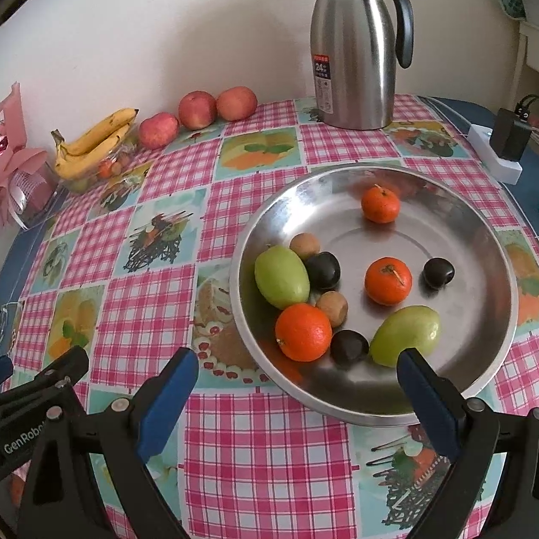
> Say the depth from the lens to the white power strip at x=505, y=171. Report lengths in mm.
242 mm
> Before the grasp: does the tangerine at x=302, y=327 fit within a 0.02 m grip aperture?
No
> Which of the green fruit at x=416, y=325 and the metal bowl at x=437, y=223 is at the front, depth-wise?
The green fruit
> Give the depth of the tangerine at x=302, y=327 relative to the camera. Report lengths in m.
0.162 m
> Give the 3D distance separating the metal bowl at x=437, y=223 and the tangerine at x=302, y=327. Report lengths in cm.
17.1 cm
